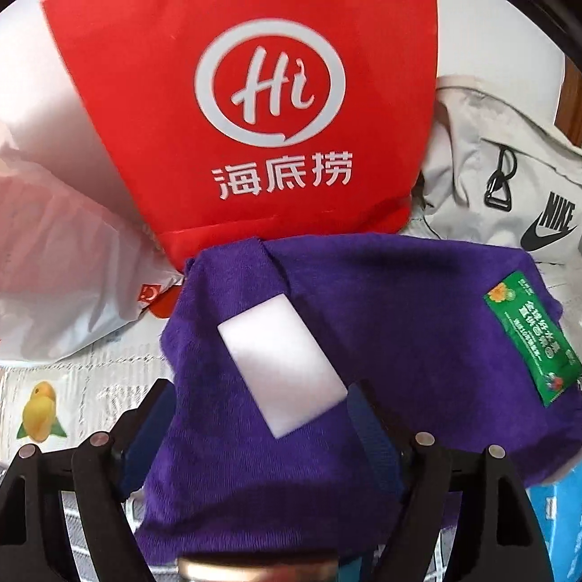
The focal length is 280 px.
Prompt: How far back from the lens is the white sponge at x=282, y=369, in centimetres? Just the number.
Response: 15.7

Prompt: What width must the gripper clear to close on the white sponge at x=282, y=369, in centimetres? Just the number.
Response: 4.9

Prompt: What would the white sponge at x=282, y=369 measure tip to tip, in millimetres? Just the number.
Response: 80

